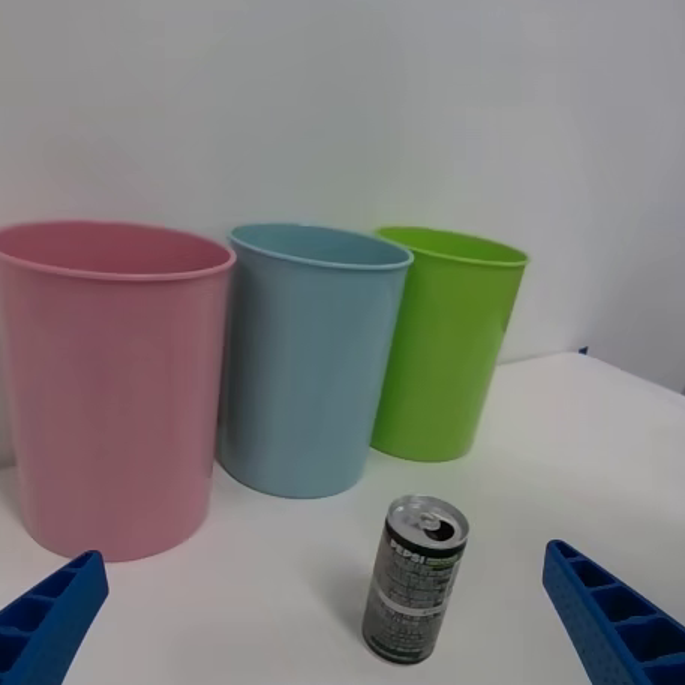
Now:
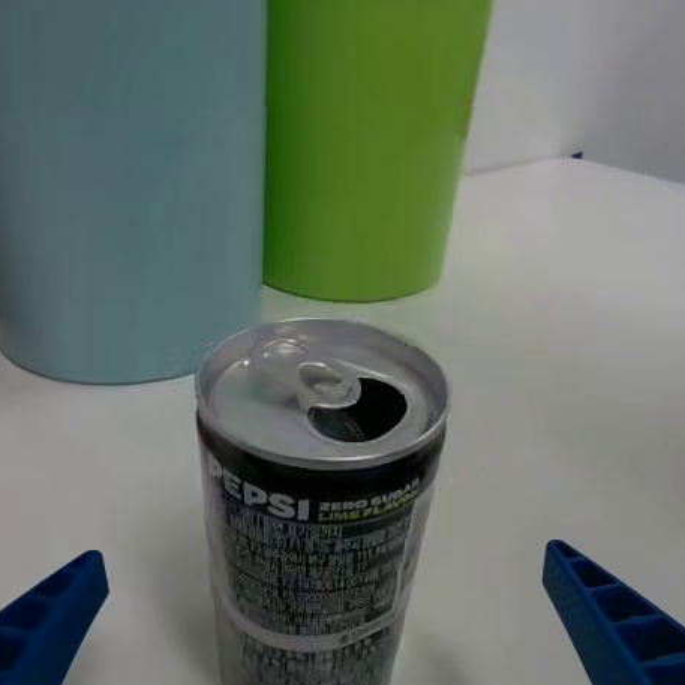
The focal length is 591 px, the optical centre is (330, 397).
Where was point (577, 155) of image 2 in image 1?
[583, 350]
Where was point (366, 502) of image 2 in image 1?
[440, 560]
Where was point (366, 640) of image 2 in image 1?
[431, 615]
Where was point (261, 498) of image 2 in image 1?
[409, 554]
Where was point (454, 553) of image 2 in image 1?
[467, 603]
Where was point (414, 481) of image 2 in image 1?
[455, 555]
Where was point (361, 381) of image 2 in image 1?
[440, 521]
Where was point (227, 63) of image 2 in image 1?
[378, 354]
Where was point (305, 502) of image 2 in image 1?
[422, 557]
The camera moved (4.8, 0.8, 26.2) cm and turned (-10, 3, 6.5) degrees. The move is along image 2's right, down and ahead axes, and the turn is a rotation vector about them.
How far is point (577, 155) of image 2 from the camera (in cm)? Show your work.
In image 1: (583, 350)
Lens distortion: small
Without the rotation = (583, 350) rotated by (10, -3, -6.5) degrees = (542, 219)
Parallax in y = 219 − 155 = 64 px
Pixels from centre = 219 − 397 = -178 px
Depth = (focal length × move down − pixels from centre × move ahead) / parallax = (591 × 0.8 − (-178) × 26.2) / 64 = (472.8 − (-4663.6)) / 64 = 5136.4 / 64 = 80.3 cm
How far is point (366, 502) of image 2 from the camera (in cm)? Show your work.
In image 1: (440, 560)
Lens distortion: small
Without the rotation = (440, 560) rotated by (10, -3, -6.5) degrees = (417, 441)
Parallax in y = 441 − 502 = -61 px
Pixels from centre = 441 − 397 = 44 px
Depth = (focal length × move down − pixels from centre × move ahead) / parallax = (591 × 0.8 − 44 × 26.2) / (-61) = (472.8 − 1152.8) / (-61) = -680 / (-61) = 11.1 cm
